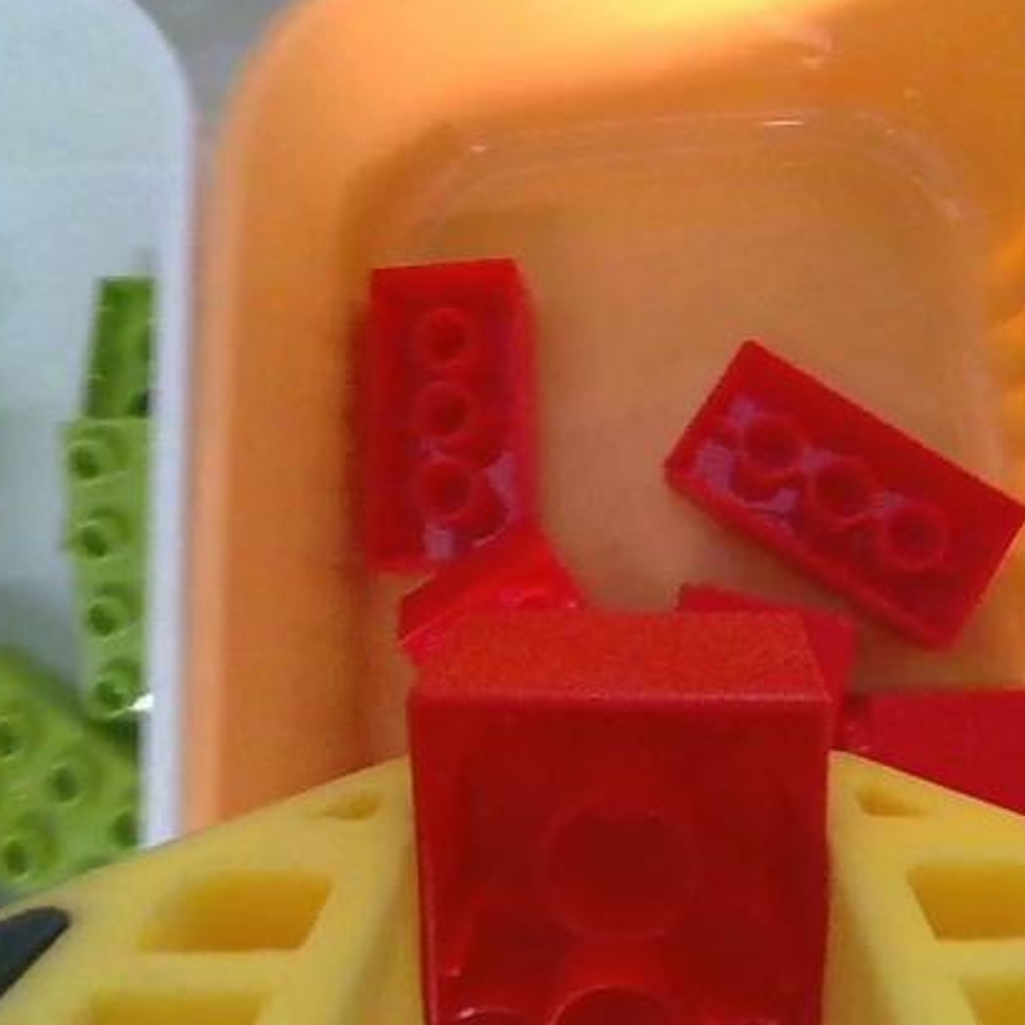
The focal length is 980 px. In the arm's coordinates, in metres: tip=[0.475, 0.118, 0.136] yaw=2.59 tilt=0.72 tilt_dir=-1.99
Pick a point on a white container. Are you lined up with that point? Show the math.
White container: at (3, 128)
Spot straight below the gripper: (611, 808)
Gap right in the image ≈ -0.150 m
Gap up in the image ≈ 0.139 m
Image right, in the arm's axes = (cos(yaw), sin(yaw)) = (cos(2.59), sin(2.59)) = (-0.852, 0.524)
Image up, in the arm's axes = (-sin(yaw), cos(yaw)) = (-0.524, -0.852)
Move = gap right × image right + gap up × image up = -0.150 × (-0.852, 0.524) + 0.139 × (-0.524, -0.852) = (0.055, -0.197) m
New position = tip + move = (0.475, 0.118) + (0.055, -0.197) = (0.530, -0.079) m
Length of the move = √(0.055² + (-0.197)²) = 0.205 m
Lined up (within 0.02 m)? 0.205 ≥ 0.02, so no
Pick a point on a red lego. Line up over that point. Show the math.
Red lego: at (879, 516)
Spot straight below the gripper: (611, 808)
Gap right in the image ≈ 0.041 m
Gap up in the image ≈ 0.044 m
Image right, in the arm's axes = (cos(yaw), sin(yaw)) = (cos(2.59), sin(2.59)) = (-0.852, 0.524)
Image up, in the arm's axes = (-sin(yaw), cos(yaw)) = (-0.524, -0.852)
Move = gap right × image right + gap up × image up = 0.041 × (-0.852, 0.524) + 0.044 × (-0.524, -0.852) = (-0.058, -0.016) m
New position = tip + move = (0.475, 0.118) + (-0.058, -0.016) = (0.417, 0.102) m
Length of the move = √((-0.058)² + (-0.016)²) = 0.060 m
Already lined up (within 0.02 m)? 0.060 ≥ 0.02, so no
